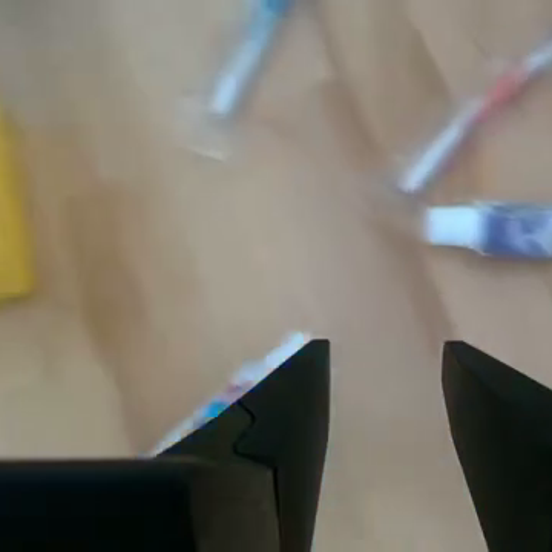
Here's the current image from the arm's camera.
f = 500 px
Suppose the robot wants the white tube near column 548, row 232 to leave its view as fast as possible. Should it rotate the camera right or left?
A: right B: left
B
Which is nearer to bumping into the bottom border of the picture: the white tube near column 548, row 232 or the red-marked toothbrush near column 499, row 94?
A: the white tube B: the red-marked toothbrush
A
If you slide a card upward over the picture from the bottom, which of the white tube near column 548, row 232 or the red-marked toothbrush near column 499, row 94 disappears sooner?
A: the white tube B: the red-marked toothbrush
A
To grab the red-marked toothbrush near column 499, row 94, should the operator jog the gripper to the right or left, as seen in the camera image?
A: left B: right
B
